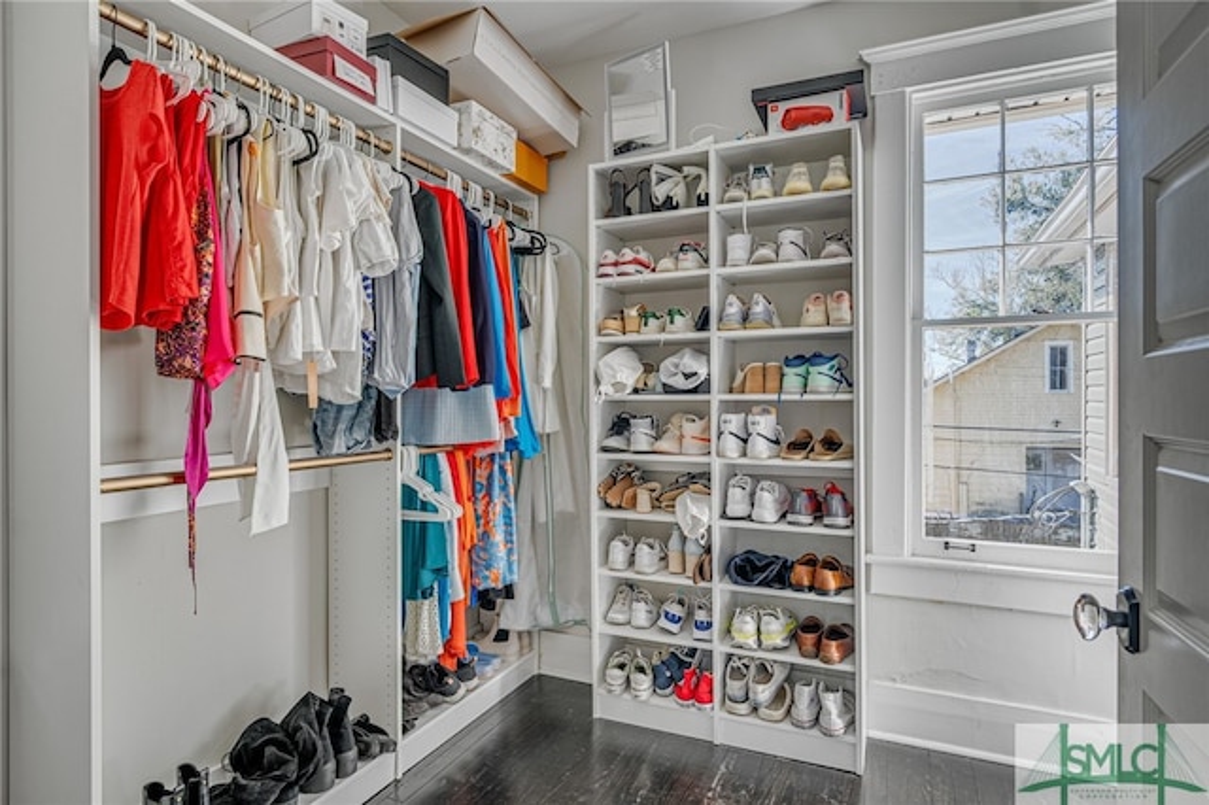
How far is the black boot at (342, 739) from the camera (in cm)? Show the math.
Opposite edges: (336, 687), (347, 777)
Real span ≈ 25.7 cm
Span in the image = √((347 - 336)² + (777 - 687)²) = 91 px
Focal length ≈ 650 px
Distance = focal length · real span / span in the image = 650 · 25.7 / 91 = 183.6 cm
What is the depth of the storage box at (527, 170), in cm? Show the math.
Opposite edges: (517, 139), (546, 192)
Real span ≈ 25.5 cm
Span in the image = √((546 - 517)² + (192 - 139)²) = 60 px
Distance = focal length · real span / span in the image = 650 · 25.5 / 60 = 276.2 cm
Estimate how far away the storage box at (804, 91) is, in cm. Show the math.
Opposite edges: (754, 108), (866, 93)
Real span ≈ 38.1 cm
Span in the image = √((866 - 754)² + (108 - 93)²) = 113 px
Distance = focal length · real span / span in the image = 650 · 38.1 / 113 = 219.2 cm
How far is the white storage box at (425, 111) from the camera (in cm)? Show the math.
Opposite edges: (393, 76), (456, 147)
Real span ≈ 30.2 cm
Span in the image = √((456 - 393)² + (147 - 76)²) = 95 px
Distance = focal length · real span / span in the image = 650 · 30.2 / 95 = 206.6 cm
